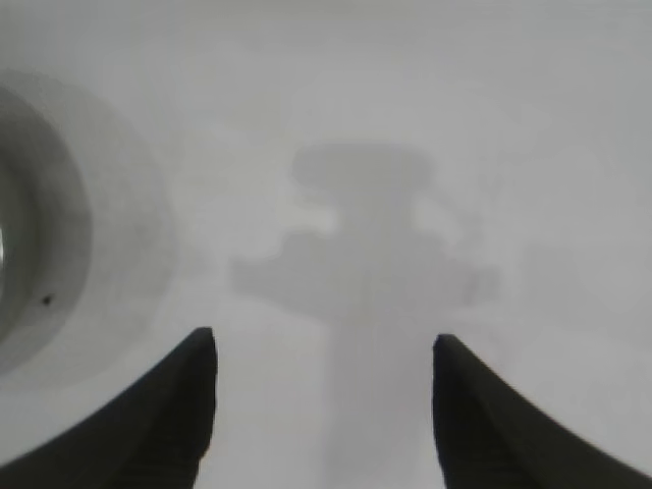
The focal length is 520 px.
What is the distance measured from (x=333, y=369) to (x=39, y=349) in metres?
0.20

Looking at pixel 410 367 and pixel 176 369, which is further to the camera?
pixel 410 367

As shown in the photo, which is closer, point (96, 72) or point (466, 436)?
point (466, 436)

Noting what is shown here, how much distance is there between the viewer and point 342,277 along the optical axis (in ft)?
1.13

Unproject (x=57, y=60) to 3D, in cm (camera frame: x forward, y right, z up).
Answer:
(35.4, -18.2, 11.6)

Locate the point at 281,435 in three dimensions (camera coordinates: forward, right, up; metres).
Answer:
(0.352, -0.032, -0.136)

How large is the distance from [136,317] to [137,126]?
0.421 ft

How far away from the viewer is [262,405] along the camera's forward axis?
352 mm

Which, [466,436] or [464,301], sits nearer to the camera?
[466,436]

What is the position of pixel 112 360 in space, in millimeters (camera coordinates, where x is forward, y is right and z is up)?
(358, -147, -86)

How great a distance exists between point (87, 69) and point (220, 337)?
200 mm

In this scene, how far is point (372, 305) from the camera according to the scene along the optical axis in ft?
1.13

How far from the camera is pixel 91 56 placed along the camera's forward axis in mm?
352

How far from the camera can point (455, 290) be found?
34.1 centimetres

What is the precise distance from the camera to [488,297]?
340 mm

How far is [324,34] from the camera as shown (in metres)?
0.34

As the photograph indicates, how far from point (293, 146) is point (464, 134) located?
110mm

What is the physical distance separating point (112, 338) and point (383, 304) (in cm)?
18.5

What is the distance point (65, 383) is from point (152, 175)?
0.507 feet

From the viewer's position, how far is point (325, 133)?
34.3 cm

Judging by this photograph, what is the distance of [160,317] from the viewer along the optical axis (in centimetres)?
35.5
